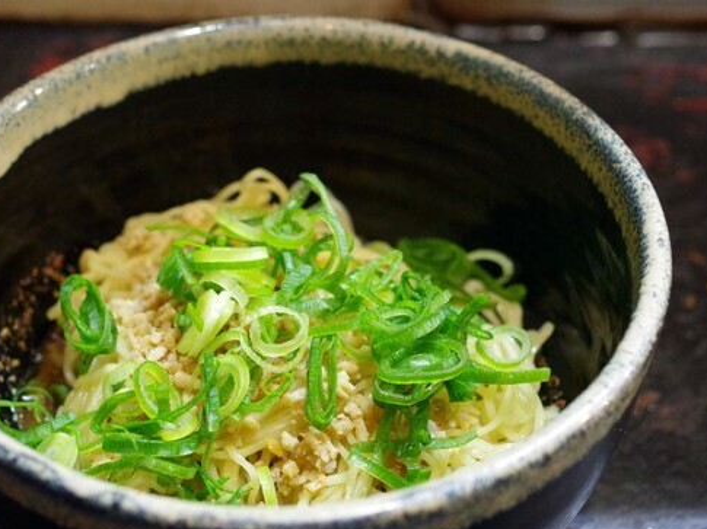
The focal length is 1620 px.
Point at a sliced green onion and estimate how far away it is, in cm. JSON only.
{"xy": [145, 465], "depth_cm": 35.2}
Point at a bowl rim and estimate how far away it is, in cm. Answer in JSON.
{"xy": [282, 523], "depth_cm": 29.6}
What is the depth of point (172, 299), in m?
0.390
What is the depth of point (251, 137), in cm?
43.0
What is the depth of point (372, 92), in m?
0.416
